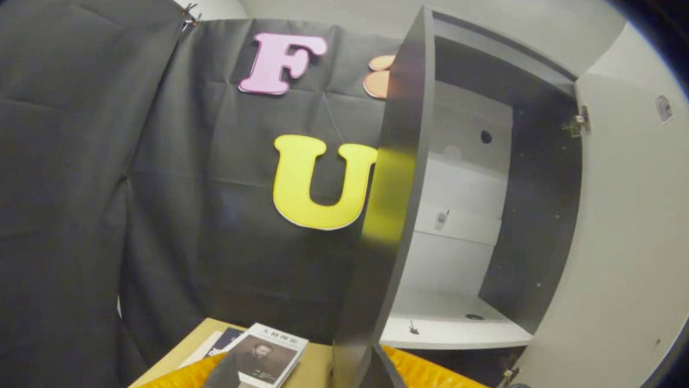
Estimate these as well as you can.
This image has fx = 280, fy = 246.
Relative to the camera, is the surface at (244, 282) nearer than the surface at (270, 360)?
No
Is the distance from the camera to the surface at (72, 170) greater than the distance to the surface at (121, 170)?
No
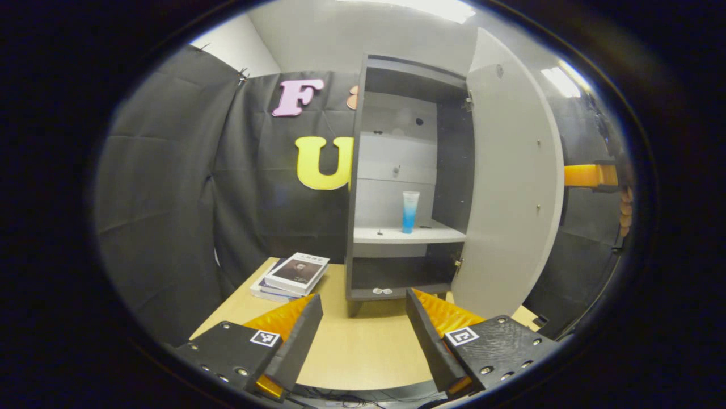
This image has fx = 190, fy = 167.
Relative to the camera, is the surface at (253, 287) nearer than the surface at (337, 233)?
Yes
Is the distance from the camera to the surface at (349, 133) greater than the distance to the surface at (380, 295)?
Yes
